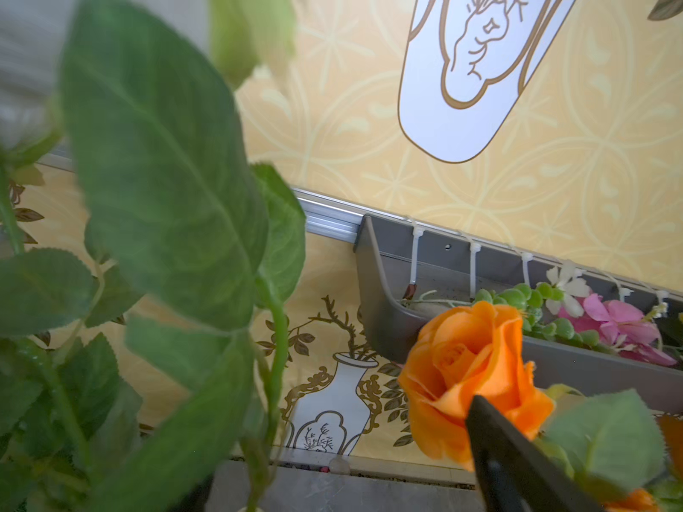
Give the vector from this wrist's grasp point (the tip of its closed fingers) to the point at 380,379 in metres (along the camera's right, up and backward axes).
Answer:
(0.057, -0.123, -0.331)

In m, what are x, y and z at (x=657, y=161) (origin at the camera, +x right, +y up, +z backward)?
(0.321, 0.090, -0.289)

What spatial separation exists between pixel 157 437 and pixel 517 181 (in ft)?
1.107

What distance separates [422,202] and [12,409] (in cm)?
30.5

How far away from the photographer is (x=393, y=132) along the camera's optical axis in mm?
266

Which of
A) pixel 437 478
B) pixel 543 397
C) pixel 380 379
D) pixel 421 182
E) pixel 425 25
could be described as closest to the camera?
pixel 543 397

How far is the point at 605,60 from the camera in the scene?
0.806ft

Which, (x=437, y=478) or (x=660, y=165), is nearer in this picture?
(x=660, y=165)

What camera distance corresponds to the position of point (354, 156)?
0.274 metres

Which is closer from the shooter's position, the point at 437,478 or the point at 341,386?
the point at 341,386

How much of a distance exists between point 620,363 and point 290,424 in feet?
1.408

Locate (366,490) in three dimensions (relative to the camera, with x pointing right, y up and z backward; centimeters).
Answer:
(4.0, -34.8, -46.2)

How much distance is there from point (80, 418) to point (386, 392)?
37.8 centimetres

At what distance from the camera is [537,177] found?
0.961 ft

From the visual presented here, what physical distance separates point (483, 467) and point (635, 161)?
35.6 cm

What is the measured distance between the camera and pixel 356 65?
0.238m

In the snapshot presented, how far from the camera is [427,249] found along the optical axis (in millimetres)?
277

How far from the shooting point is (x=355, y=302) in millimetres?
359

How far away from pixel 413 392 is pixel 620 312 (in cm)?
23.0

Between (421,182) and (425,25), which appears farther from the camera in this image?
(421,182)

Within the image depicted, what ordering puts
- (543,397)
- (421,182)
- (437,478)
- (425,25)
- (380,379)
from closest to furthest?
(543,397) → (425,25) → (421,182) → (380,379) → (437,478)

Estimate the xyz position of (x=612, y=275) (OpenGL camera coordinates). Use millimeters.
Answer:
(319, -22, -338)

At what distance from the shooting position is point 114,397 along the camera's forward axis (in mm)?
158

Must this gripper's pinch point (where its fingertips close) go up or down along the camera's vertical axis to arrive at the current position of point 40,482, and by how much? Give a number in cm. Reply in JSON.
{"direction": "down", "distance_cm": 4.7}

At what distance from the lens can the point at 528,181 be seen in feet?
0.966

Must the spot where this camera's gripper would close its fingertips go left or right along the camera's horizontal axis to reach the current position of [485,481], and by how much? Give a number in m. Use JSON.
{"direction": "right", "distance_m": 0.044}

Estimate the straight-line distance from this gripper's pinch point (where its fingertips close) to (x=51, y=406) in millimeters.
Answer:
136
